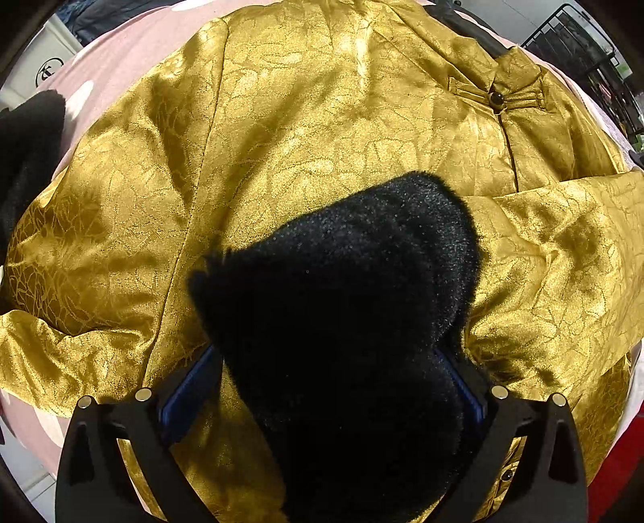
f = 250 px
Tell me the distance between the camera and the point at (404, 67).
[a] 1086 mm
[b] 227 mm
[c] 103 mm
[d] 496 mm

c

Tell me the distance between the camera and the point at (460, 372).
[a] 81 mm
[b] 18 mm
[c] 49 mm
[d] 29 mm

a

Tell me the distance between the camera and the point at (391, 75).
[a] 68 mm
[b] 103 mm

b

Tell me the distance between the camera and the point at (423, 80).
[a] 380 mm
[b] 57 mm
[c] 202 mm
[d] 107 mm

d

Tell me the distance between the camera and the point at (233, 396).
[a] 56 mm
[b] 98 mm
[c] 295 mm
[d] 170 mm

b

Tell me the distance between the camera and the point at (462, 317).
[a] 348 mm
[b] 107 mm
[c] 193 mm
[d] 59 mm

b

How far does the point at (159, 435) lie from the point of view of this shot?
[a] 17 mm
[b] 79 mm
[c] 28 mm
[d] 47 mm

d

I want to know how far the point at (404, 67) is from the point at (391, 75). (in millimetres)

14 mm.

